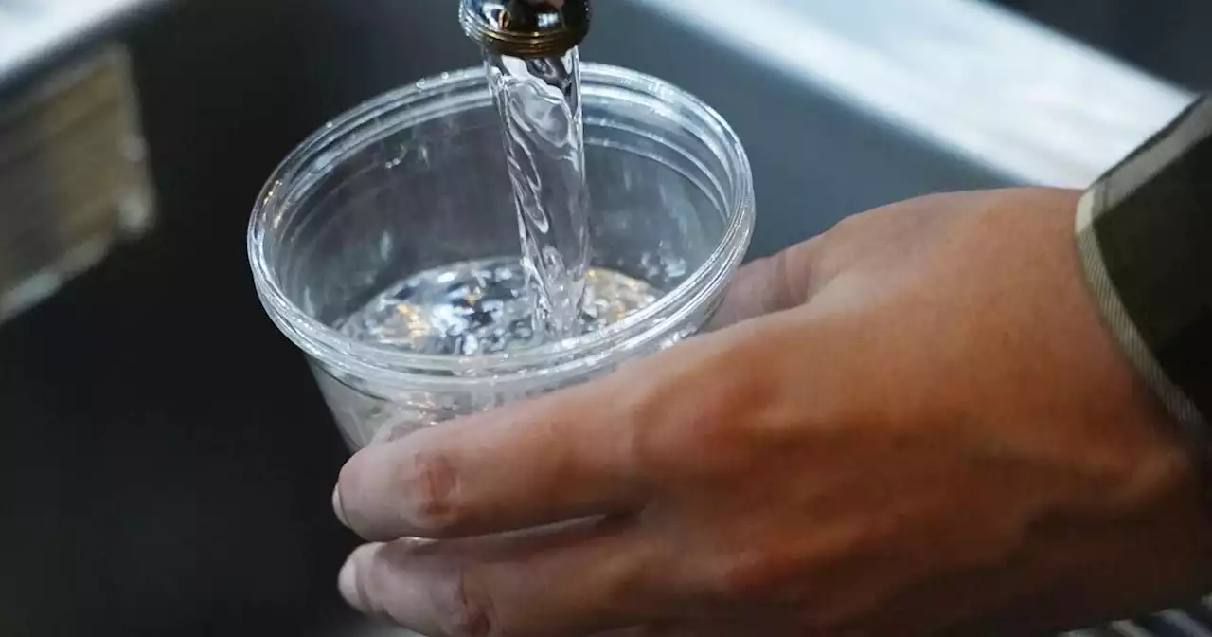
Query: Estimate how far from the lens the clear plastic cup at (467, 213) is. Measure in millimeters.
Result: 539 mm
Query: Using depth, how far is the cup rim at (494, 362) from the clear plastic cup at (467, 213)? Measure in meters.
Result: 0.118 m
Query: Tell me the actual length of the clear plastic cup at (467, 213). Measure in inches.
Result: 4.9 in
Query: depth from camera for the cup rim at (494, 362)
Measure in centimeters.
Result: 42.8 cm
